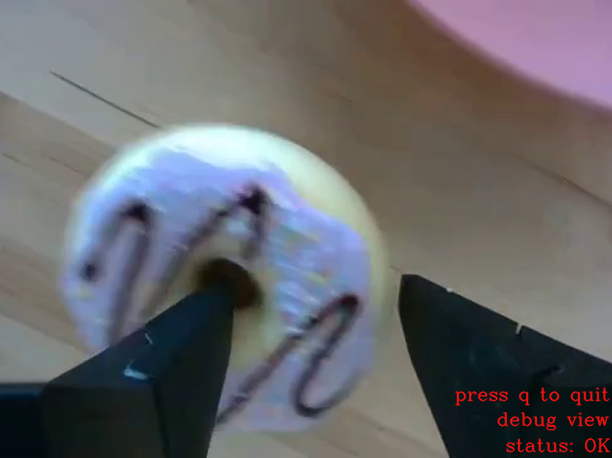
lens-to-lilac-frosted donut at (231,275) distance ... 98 mm.
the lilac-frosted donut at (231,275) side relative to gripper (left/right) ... Left.
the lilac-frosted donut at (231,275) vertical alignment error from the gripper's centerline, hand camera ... Up: 11 mm.
